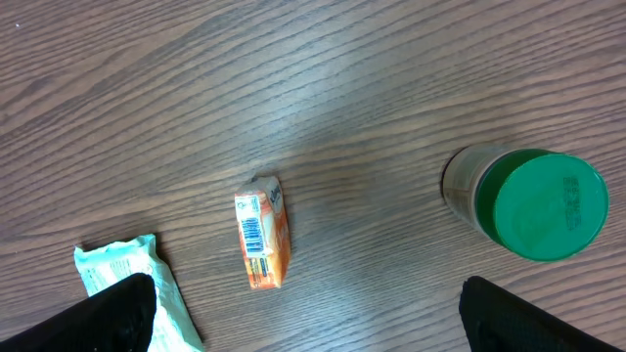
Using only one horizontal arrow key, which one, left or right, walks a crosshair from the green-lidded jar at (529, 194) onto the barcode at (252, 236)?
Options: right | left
left
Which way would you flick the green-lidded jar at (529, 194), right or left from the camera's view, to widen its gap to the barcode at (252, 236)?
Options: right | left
right
